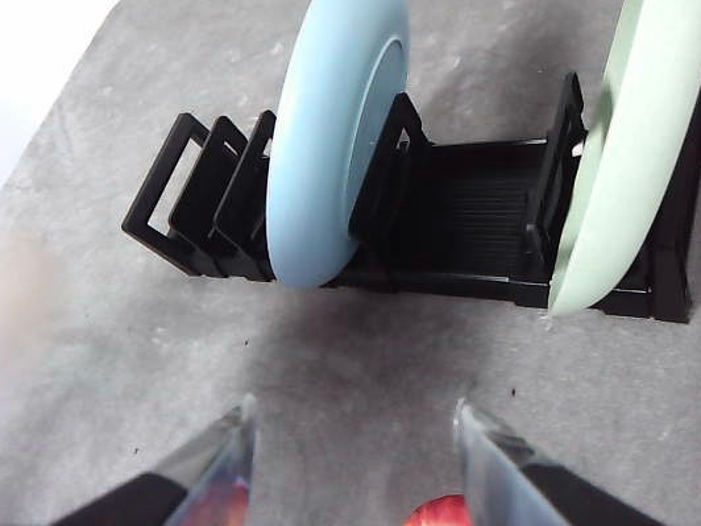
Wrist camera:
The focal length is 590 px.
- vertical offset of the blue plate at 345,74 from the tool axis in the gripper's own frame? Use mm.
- 71 mm up.
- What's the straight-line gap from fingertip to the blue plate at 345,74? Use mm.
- 197 mm.
